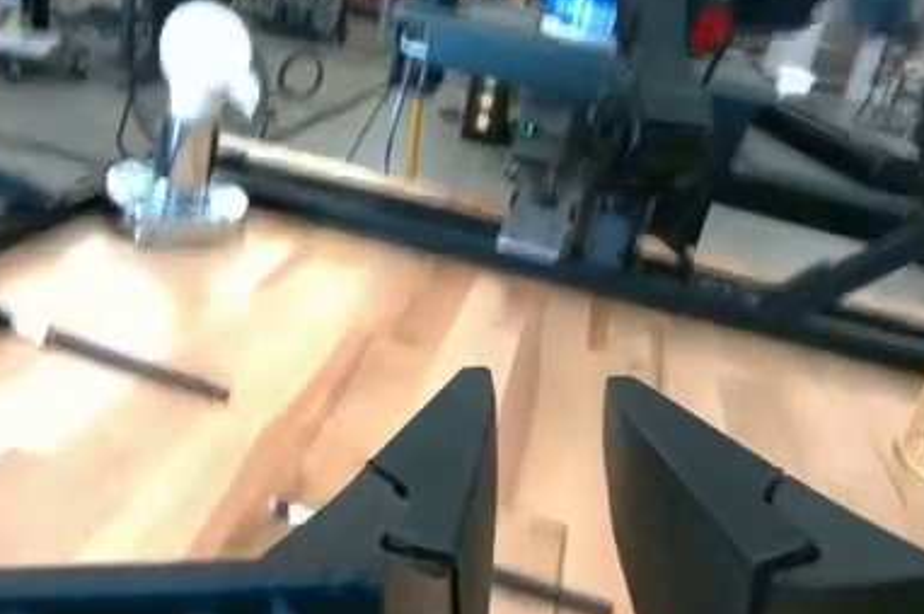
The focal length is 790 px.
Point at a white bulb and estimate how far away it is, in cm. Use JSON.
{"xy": [204, 37], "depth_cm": 50.7}
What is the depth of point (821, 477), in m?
0.43
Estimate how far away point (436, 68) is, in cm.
96.7
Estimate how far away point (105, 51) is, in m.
3.90
